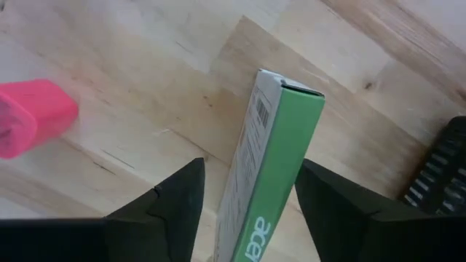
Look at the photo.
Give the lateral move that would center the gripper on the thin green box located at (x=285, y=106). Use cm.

The horizontal offset in the image from the tool tip to the thin green box is 0.6 cm to the right.

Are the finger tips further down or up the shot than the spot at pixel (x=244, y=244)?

In the shot, the finger tips appear further up.

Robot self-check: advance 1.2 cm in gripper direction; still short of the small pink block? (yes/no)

Yes

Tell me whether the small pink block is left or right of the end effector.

The small pink block is positioned to the gripper's left.

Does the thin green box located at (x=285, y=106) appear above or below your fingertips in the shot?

In the shot, the thin green box located at (x=285, y=106) is above the fingertips.

